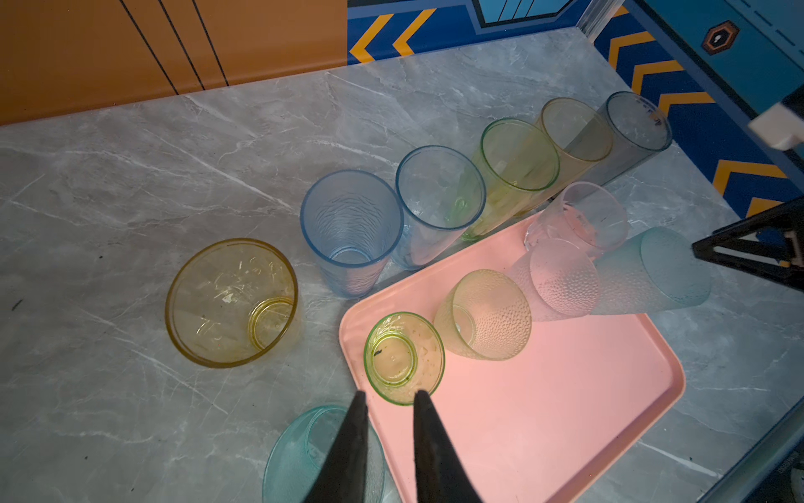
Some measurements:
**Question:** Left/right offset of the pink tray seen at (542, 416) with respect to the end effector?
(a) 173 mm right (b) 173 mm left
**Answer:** a

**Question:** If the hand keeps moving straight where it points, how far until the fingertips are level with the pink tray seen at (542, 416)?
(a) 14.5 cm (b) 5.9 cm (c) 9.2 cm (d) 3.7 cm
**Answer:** a

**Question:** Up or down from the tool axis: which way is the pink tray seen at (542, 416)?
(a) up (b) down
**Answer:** b

